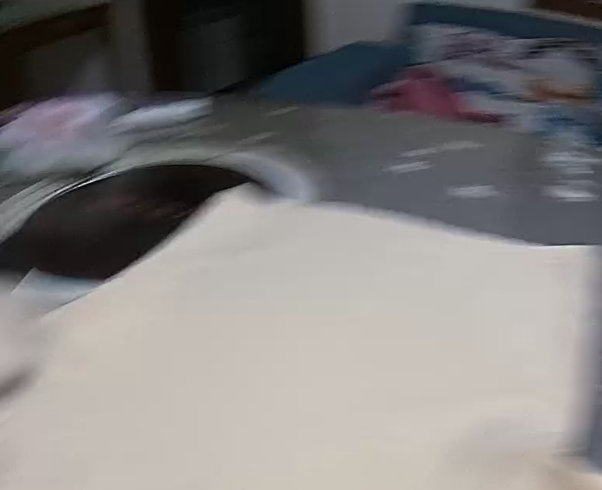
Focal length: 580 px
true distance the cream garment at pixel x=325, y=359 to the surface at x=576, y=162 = 15.9 in.
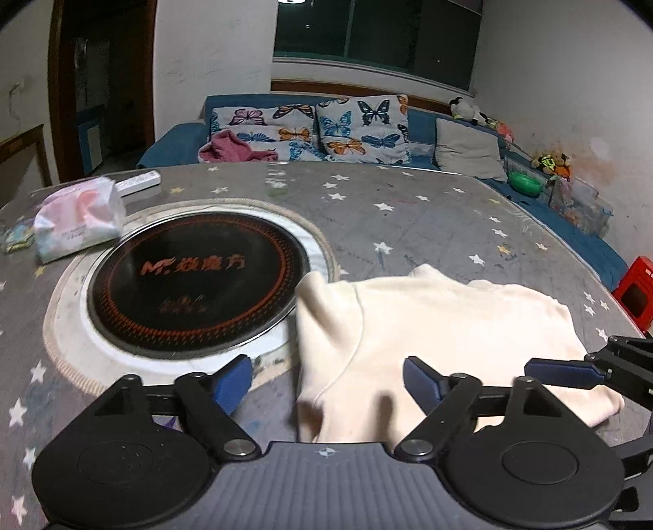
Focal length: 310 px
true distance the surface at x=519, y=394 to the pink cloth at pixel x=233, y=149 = 60.2 in.
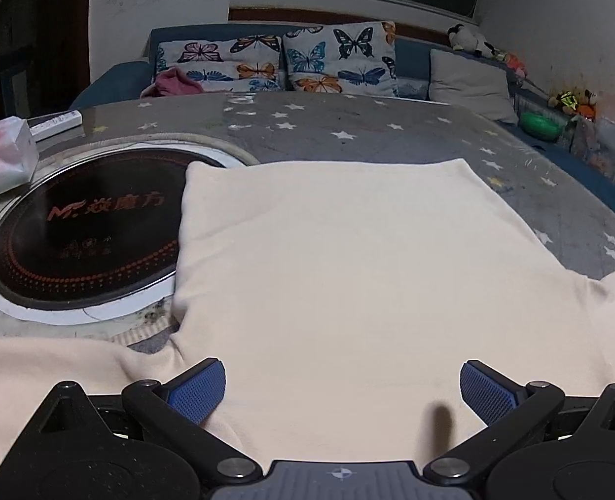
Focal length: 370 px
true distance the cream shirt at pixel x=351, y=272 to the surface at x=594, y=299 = 6.9 in.
